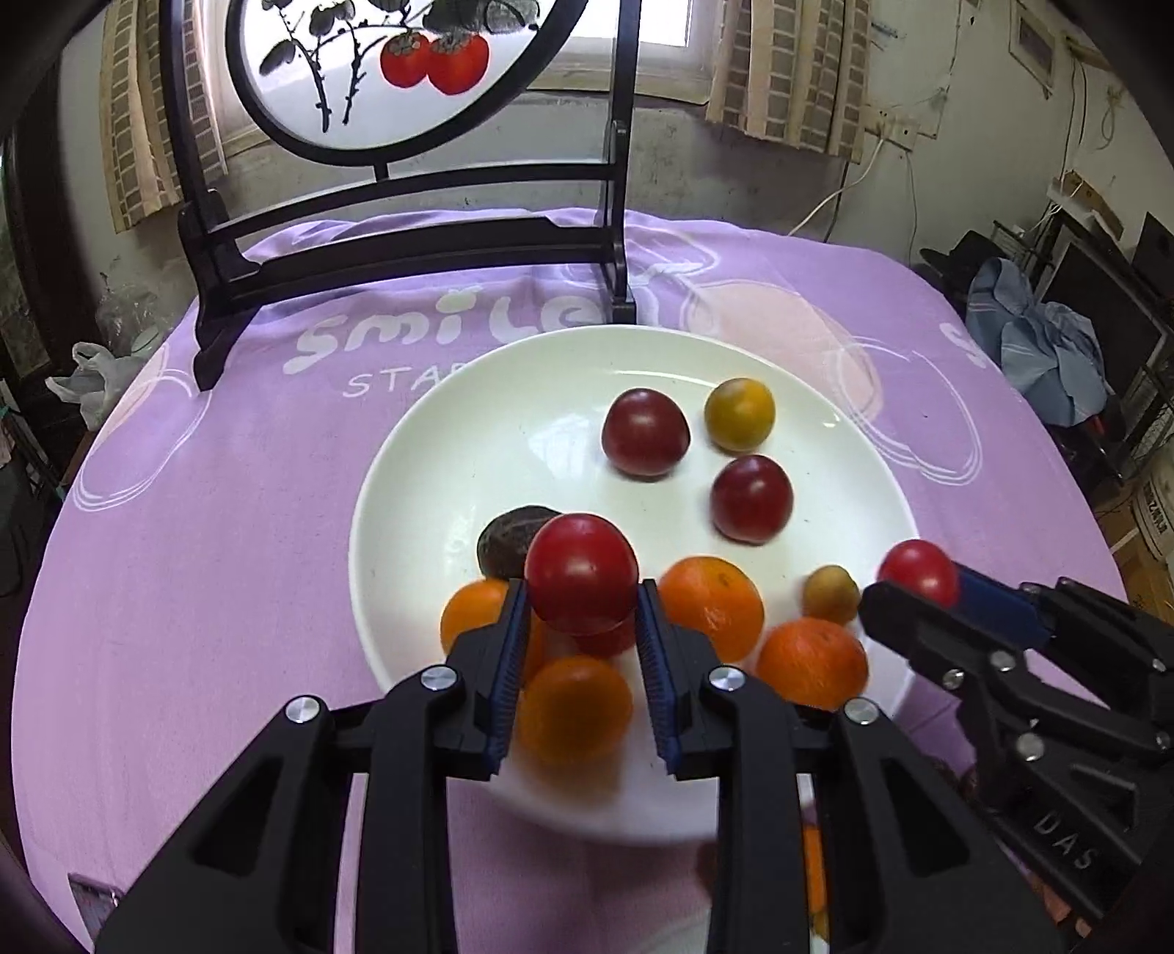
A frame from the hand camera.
Up or down in the image: which way must the yellow-green fruit at x=739, y=409 move to reach the red tomato at x=580, y=564? Answer: down
Quick check: is the red tomato at x=580, y=564 less than 5 centimeters wide? Reply YES or NO. Answer: YES
Is the red tomato at x=580, y=564 closer to the camera than the yellow-green fruit at x=739, y=409? Answer closer if so, farther if not. Answer: closer
In the picture, would the yellow-green fruit at x=739, y=409 be moved right or left to get to the dark wrinkled fruit at x=503, y=544? Answer: left
How must the white plate at x=507, y=432 translate in the camera frame (left/right, up/down, forward/back) to arrive where the yellow-green fruit at x=739, y=409 is? In centimetres, please. Use signs: + is right and up and forward. Answer: 11.8, 1.1, -1.5
